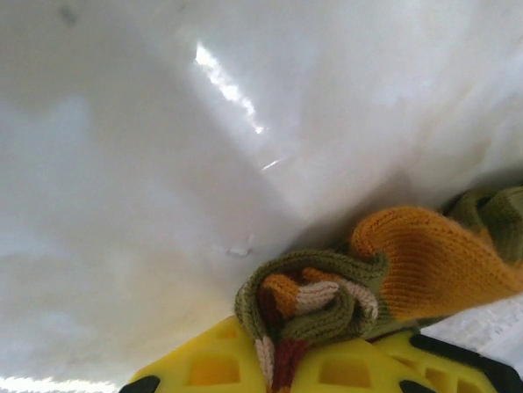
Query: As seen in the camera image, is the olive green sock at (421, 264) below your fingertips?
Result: No
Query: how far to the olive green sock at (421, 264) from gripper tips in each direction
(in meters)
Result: Right by 0.038 m, up by 0.020 m, forward by 0.007 m
